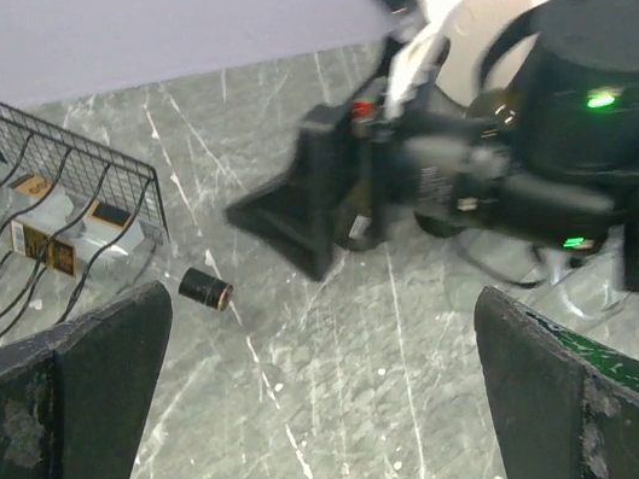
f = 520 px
what depth is the point at (381,247) at
Tell me briefly. It's 64.7 centimetres away.
Depth reading at the point at (447,471)? Tell me briefly. Somewhere near 52.5 centimetres.
Quick one: depth of the point at (176,53)? Tell me briefly. It's 70.4 centimetres away.
